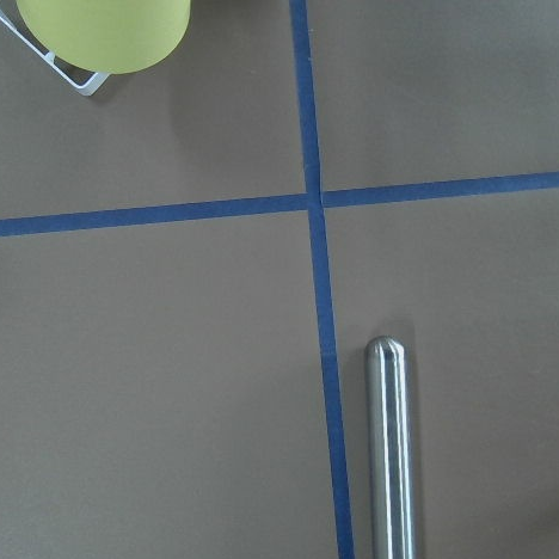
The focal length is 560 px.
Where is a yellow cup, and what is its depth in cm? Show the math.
Position in the image: (114, 36)
Endpoints: (36, 36), (182, 36)
Span in pixels = 182 - 36 = 146 px
Physical span ≈ 6.0 cm
Distance = focal length × physical span / span in pixels = 560 × 6.0 / 146 = 23.0 cm
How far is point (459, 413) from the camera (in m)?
0.339
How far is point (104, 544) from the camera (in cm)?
32.8
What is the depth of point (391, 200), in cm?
33.2
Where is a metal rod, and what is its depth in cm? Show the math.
Position in the image: (392, 520)
Endpoints: (370, 456), (409, 454)
Span in pixels = √((409 - 370)² + (456 - 454)²) = 39 px
Physical span ≈ 2.3 cm
Distance = focal length × physical span / span in pixels = 560 × 2.3 / 39 = 33.0 cm
